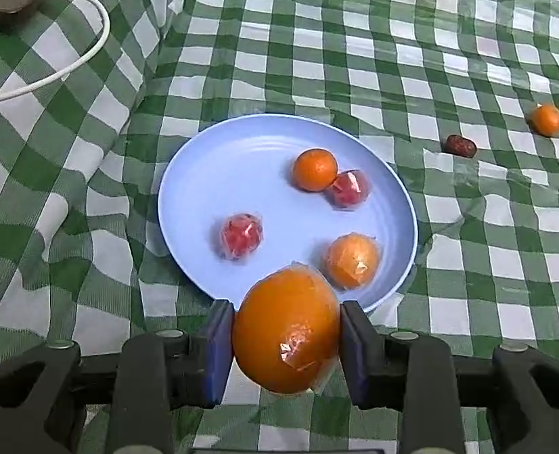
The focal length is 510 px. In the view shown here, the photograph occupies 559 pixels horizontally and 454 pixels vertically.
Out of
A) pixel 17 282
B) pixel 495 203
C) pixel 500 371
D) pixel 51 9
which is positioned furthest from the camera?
pixel 495 203

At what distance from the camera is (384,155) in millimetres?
456

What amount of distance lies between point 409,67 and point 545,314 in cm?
31.9

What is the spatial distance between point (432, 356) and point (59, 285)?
0.21 m

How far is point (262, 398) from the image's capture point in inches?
11.79

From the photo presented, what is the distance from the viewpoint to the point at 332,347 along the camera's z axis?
135mm

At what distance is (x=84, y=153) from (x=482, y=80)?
468mm

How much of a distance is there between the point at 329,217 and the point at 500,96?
0.30 meters

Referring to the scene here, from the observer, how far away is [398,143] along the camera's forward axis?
462mm

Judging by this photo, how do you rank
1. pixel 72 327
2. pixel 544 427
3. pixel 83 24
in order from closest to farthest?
pixel 544 427 < pixel 72 327 < pixel 83 24

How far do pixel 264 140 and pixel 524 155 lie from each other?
28.5 centimetres

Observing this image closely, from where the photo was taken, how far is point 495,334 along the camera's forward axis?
36.3 centimetres

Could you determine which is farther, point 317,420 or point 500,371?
point 317,420

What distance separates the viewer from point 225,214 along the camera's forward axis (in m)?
0.38

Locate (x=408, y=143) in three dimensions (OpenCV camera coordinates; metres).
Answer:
(0.122, -0.078, 0.462)

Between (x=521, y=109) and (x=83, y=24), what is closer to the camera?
(x=83, y=24)

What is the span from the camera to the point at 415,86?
53.0 cm

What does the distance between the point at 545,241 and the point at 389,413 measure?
23.3 cm

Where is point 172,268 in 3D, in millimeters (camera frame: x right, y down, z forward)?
(-74, 30, 344)

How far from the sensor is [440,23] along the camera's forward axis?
601 mm

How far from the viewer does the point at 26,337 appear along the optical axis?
207mm

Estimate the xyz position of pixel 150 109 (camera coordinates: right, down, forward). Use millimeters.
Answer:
(-118, -106, 441)
